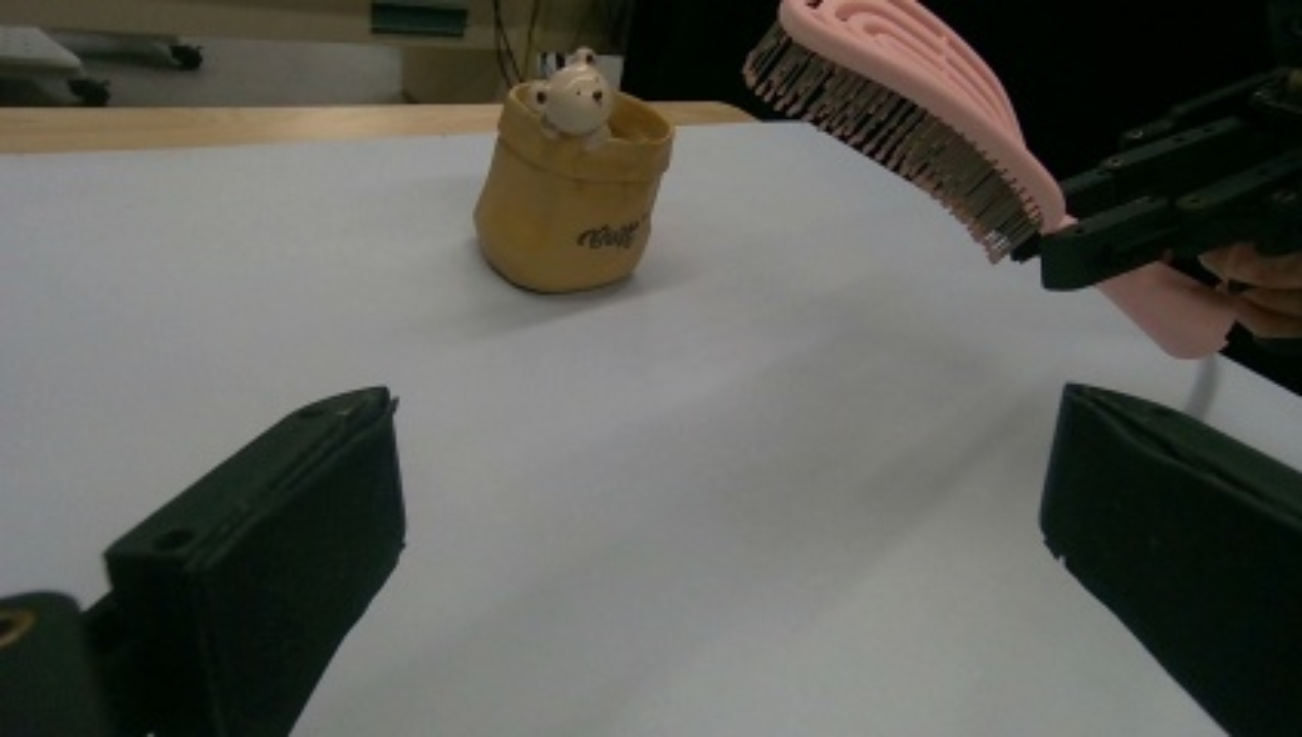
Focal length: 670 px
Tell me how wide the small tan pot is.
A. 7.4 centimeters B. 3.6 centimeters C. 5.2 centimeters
A. 7.4 centimeters
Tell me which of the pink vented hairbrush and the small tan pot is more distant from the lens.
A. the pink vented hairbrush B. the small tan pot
B. the small tan pot
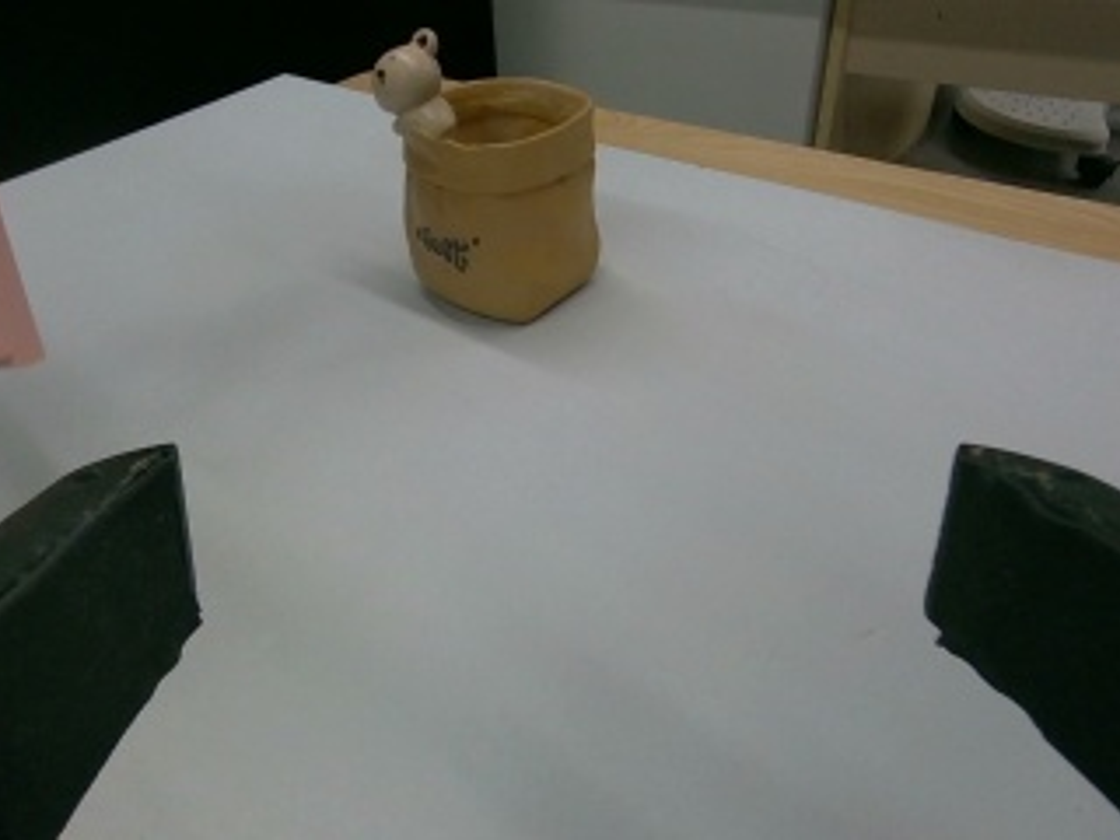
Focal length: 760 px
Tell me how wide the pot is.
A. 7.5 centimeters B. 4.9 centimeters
A. 7.5 centimeters
